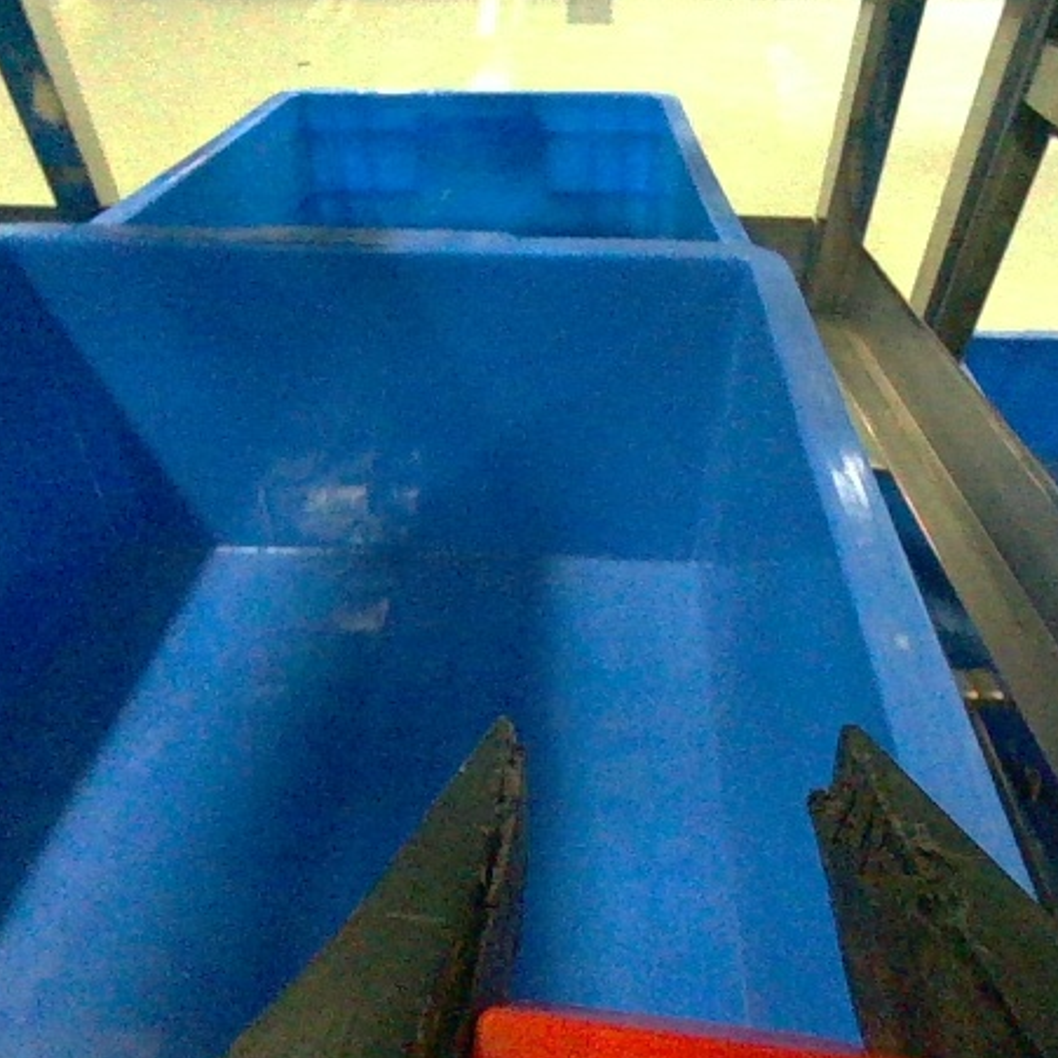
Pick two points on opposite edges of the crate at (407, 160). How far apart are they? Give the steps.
Real size ≈ 33.3 cm
Endpoints: (192, 155), (708, 168)
Size in pixels = √((708 − 192)² + (168 − 155)²) = 516 px
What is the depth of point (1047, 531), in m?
0.50
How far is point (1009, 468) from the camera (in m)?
0.55
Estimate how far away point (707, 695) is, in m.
0.43
